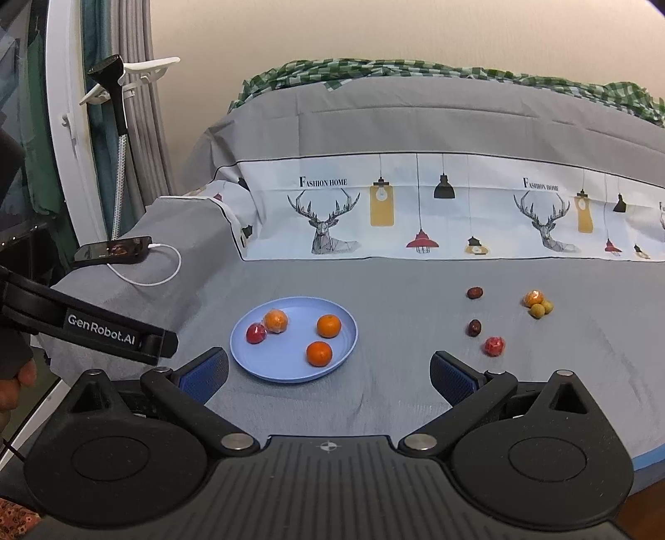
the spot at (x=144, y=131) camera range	91 cm
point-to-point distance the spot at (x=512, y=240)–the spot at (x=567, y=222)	21 cm
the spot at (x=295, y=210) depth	83 cm
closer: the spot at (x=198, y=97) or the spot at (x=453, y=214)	the spot at (x=453, y=214)
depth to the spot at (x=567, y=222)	69 cm
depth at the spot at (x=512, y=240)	71 cm
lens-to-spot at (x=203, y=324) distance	55 cm
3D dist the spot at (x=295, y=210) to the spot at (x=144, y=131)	71 cm
